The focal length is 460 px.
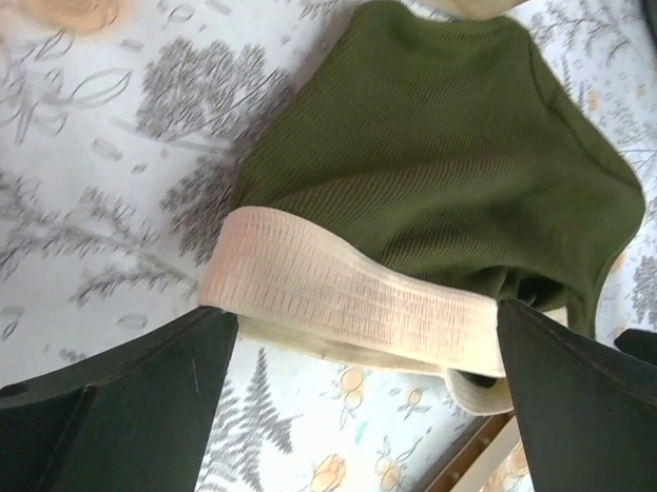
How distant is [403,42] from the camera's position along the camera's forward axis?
215 millimetres

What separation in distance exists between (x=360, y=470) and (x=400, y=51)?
0.666 ft

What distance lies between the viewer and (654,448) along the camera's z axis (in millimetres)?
62

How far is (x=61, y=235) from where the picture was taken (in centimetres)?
15.4

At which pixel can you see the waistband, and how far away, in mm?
(346, 292), 166 mm

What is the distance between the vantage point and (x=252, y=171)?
0.178 m

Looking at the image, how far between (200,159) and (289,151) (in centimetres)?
3.4

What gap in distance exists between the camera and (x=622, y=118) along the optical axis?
0.339 metres

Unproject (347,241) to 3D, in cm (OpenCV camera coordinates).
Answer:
(0.8, -0.2, 18.2)

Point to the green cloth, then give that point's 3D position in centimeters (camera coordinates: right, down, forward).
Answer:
(443, 151), at (5.7, -4.7, 22.0)

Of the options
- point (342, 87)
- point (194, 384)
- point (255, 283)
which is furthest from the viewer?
point (342, 87)

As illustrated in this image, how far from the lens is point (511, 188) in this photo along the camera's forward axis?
0.239 meters

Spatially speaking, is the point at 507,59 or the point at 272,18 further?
the point at 507,59

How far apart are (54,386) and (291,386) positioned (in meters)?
0.124

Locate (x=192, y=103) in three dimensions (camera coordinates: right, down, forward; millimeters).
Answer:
(-50, -53, 173)

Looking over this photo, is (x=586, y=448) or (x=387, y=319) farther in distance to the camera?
(x=387, y=319)

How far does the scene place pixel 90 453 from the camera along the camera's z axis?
0.077m

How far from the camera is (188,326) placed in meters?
0.120

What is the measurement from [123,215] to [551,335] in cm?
14.0
